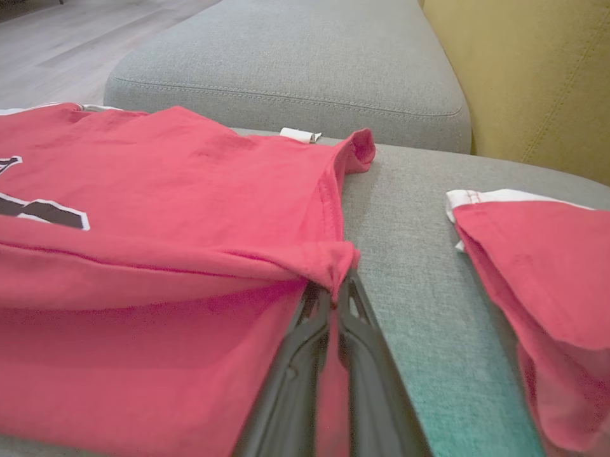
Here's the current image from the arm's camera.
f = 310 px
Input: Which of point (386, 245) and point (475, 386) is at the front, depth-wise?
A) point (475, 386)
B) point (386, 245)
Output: A
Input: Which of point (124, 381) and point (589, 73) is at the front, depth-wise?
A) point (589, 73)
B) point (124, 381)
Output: B
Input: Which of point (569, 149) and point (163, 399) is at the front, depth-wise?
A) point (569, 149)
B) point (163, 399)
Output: B
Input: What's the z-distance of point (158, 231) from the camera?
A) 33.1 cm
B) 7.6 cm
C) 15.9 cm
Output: C
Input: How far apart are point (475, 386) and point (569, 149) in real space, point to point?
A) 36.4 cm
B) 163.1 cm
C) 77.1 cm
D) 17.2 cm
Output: A
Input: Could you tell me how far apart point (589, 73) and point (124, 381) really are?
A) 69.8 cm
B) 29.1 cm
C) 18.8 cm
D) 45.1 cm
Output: D
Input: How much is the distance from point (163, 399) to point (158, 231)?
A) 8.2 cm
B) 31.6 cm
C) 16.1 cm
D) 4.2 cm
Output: A
